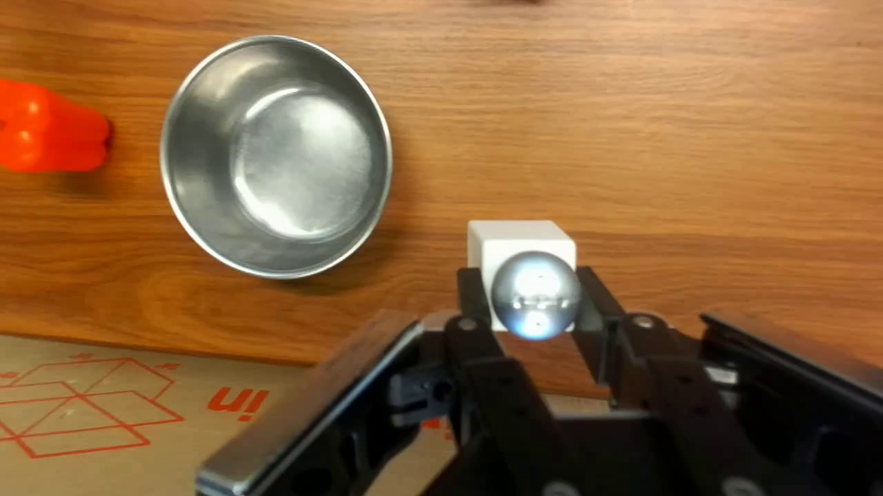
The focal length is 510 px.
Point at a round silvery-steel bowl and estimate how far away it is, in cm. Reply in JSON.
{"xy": [276, 157], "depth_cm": 29.7}
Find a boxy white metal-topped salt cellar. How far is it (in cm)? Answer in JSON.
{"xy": [530, 275], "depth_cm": 15.1}
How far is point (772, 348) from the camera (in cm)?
11.2
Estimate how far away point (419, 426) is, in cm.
12.3
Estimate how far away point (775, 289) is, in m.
0.279
